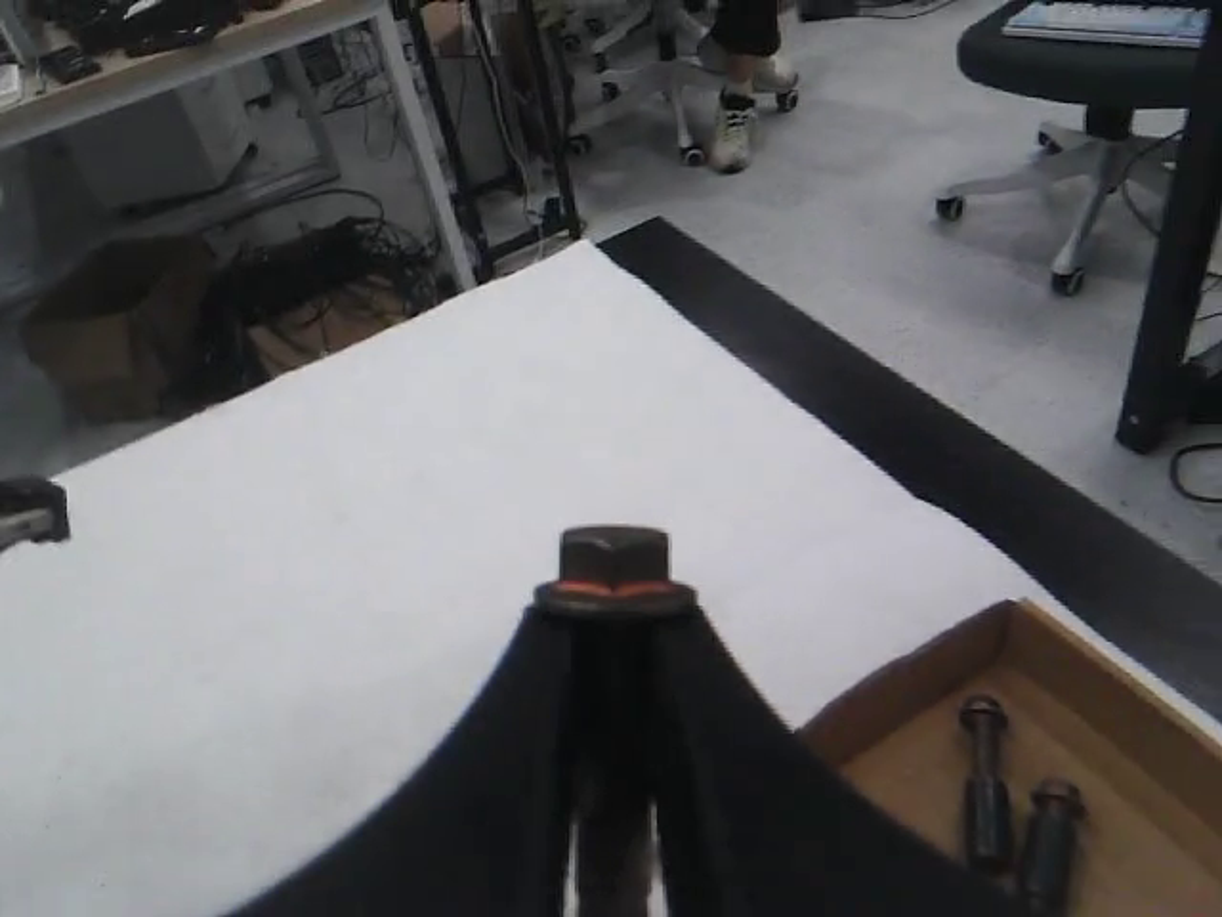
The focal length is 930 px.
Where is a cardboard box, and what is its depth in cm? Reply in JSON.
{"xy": [111, 333], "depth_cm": 189.3}
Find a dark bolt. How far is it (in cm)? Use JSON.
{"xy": [1051, 849], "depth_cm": 37.2}
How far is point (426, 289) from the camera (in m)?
2.112
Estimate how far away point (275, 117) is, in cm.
320.4
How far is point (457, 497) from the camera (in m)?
0.616
